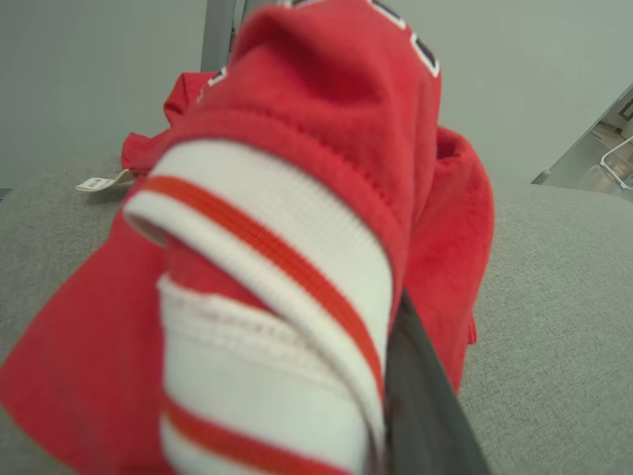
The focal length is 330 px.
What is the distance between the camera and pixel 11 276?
0.573 feet

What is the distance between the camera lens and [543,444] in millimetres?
164

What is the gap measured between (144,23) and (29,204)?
30.1 cm

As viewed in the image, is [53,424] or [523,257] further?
[523,257]

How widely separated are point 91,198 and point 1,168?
0.402 m

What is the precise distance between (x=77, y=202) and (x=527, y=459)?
0.296m

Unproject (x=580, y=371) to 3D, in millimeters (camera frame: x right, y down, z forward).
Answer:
(188, 96, 206)

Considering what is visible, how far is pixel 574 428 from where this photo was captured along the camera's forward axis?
176 mm

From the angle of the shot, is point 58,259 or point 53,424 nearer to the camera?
point 53,424

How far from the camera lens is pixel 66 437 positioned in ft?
0.328

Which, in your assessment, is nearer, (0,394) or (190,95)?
(0,394)

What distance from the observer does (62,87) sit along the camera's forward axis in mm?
422

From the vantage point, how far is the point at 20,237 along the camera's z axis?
0.191 m

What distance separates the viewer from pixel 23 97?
41.6 cm

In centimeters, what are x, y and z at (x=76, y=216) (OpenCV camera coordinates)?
(-13.8, -1.2, 19.9)

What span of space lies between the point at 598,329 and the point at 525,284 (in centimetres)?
7.3

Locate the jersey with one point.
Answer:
[302, 131]

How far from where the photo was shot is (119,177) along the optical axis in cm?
22.0
